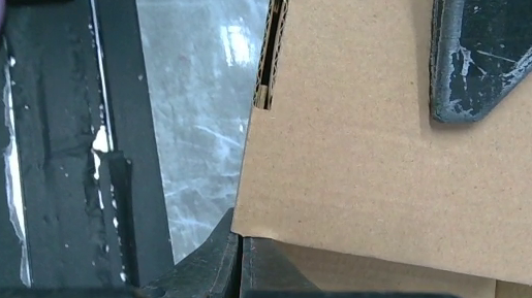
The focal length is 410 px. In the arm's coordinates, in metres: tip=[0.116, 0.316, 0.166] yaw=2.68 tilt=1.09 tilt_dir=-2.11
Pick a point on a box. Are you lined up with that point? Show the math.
Box: at (380, 197)
Where the gripper would land, going straight down: (244, 219)
Gap right in the picture ≈ 0.032 m
Gap up in the picture ≈ 0.003 m
Picture right, in the arm's axes = (cos(yaw), sin(yaw)) = (cos(2.68), sin(2.68)) = (-0.895, 0.445)
Picture up, in the arm's axes = (-sin(yaw), cos(yaw)) = (-0.445, -0.895)
Move = gap right · picture right + gap up · picture up = 0.032 · (-0.895, 0.445) + 0.003 · (-0.445, -0.895) = (-0.030, 0.012) m
Goal = tip + move = (0.116, 0.316) + (-0.030, 0.012) = (0.086, 0.328) m
Length of the move = √((-0.030)² + 0.012²) = 0.032 m
Lined up (within 0.02 m)? 0.032 ≥ 0.02, so no
